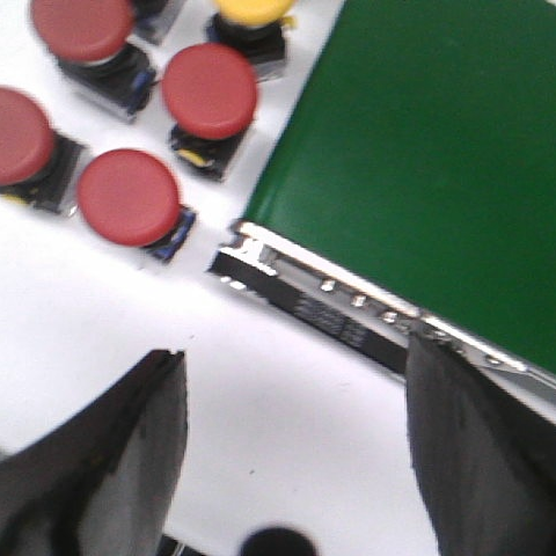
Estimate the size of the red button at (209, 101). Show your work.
Actual span ≈ 3.8 cm
Opposite edges: (209, 43), (209, 138)
Span in pixels = 138 - 43 = 95 px
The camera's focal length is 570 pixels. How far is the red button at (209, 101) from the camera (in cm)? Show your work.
Distance from the camera = focal length · actual span / span in pixels = 570 · 3.8 / 95 = 22.8 cm
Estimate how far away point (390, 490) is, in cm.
28.5
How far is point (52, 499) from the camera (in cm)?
6.4
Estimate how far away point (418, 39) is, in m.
0.240
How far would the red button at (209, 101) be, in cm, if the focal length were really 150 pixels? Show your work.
Distance from the camera = focal length · actual span / span in pixels = 150 · 3.8 / 95 = 6.0 cm
